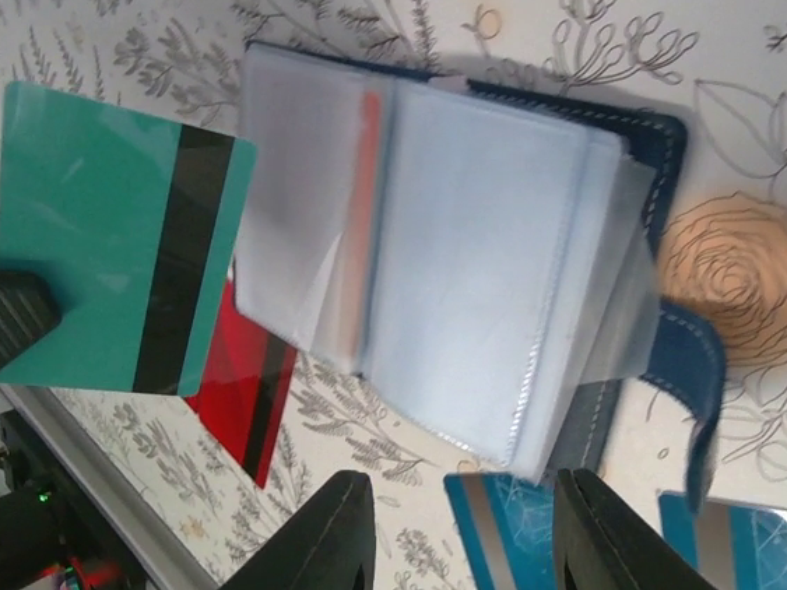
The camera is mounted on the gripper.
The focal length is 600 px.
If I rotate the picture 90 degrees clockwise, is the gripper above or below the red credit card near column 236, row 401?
Below.
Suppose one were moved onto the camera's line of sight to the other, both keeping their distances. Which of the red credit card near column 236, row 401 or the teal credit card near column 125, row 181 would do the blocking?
The teal credit card.
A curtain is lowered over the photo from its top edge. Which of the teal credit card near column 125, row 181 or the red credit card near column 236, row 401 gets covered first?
The teal credit card.
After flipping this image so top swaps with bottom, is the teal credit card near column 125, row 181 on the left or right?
Left.
